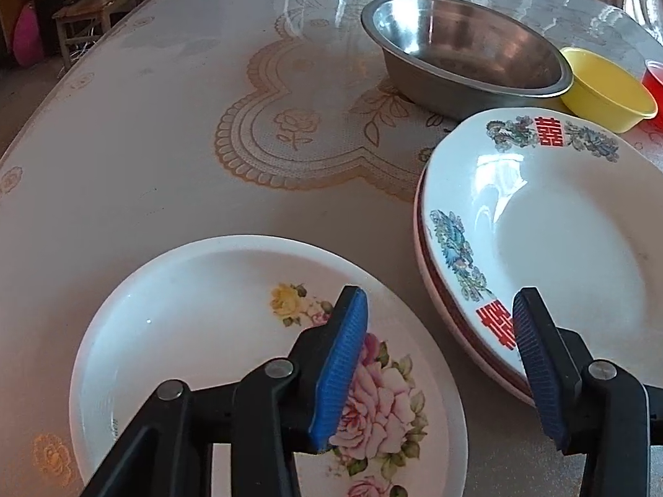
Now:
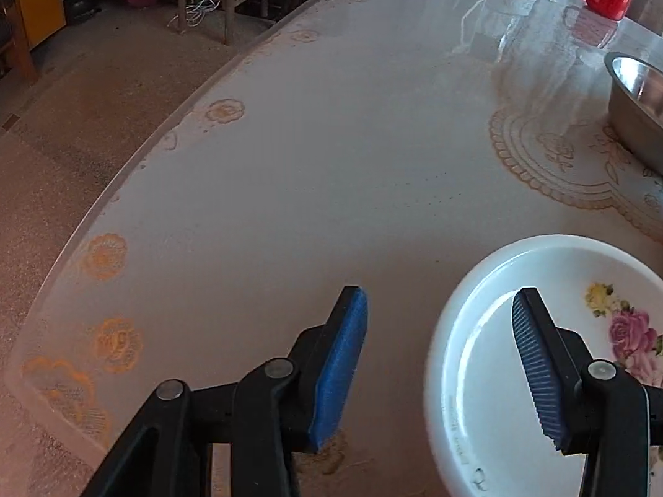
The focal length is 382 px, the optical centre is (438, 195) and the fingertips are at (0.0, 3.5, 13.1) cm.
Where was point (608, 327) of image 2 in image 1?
[297, 338]
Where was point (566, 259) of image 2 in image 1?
[220, 264]
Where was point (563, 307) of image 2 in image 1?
[230, 321]
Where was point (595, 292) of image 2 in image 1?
[284, 296]
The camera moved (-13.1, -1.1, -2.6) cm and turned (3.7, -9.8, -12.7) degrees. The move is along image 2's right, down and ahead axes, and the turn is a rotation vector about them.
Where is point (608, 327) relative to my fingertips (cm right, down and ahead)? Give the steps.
In image 1: (297, 338)
Lens distortion: too large to triangulate
Estimated depth ~ 17.4 cm
Right of the camera ~ 8.8 cm
Down from the camera ~ 6.8 cm
From the fingertips = (right, down, depth) - fingertips = (8.8, 6.8, 17.4) - (0.0, 3.5, 13.1) = (8.8, 3.3, 4.3) cm
Between the fingers? no
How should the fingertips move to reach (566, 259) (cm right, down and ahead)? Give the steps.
In image 1: (220, 264)
Lens distortion: too large to triangulate
Estimated depth ~ 17.4 cm
Right of the camera ~ 6.1 cm
Down from the camera ~ 3.1 cm
From the fingertips = (right, down, depth) - fingertips = (6.1, 3.1, 17.4) - (0.0, 3.5, 13.1) = (6.1, -0.4, 4.3) cm
Between the fingers? no
